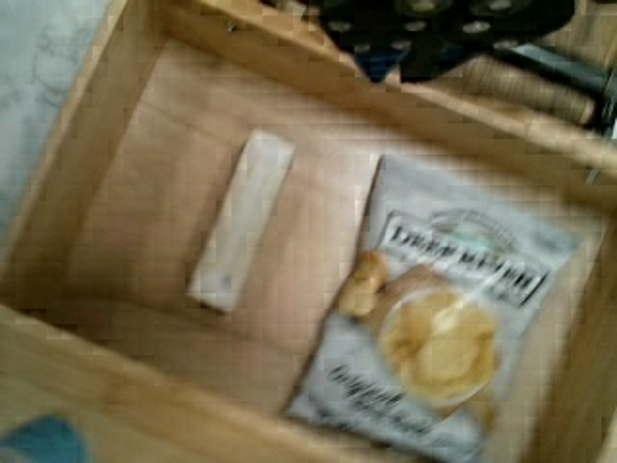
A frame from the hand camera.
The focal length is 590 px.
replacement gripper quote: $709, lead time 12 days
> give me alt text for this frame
Blurry overhead view of a shallow wooden box holding a chip bag and a slim white bar-shaped object.
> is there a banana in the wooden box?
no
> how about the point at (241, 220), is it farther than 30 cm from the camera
Yes.
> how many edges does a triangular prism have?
A triangular prism has 9 edges.
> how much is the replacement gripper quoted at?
$709
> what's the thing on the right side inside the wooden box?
a bag of chips
